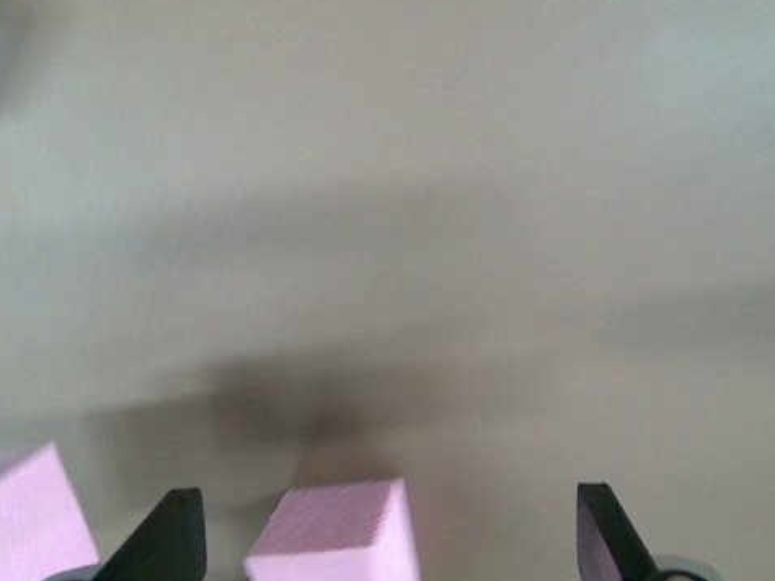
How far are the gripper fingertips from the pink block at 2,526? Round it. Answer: 21 centimetres
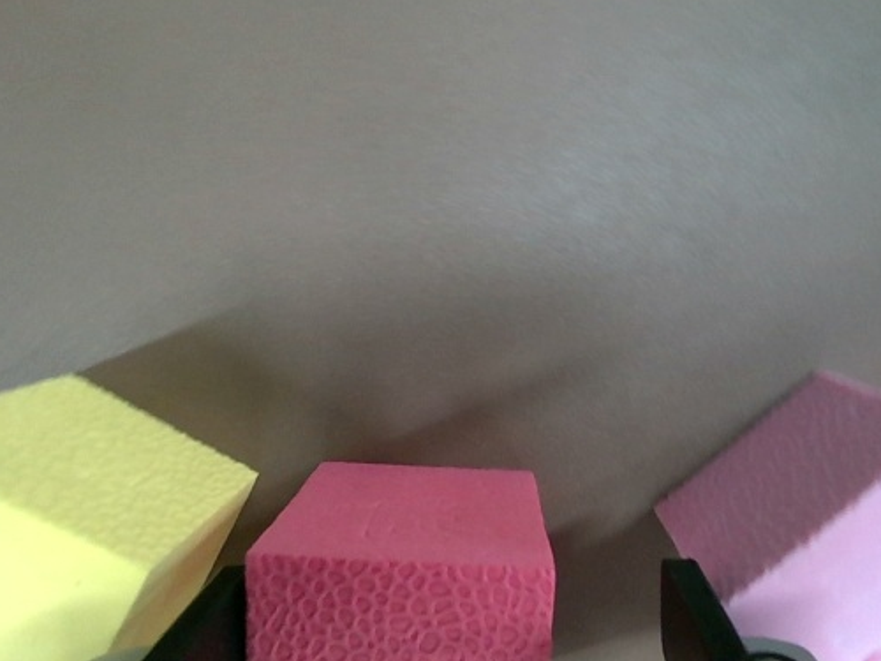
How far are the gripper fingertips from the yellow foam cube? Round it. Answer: 8 centimetres
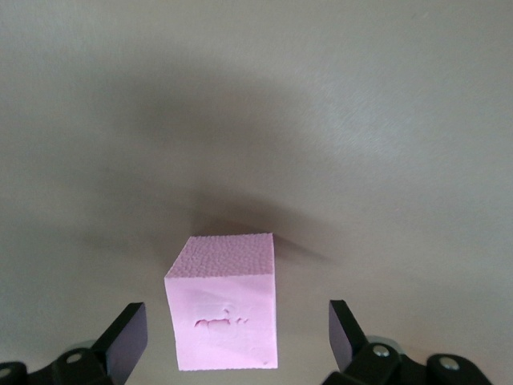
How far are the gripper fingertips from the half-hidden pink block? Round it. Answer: 2 centimetres
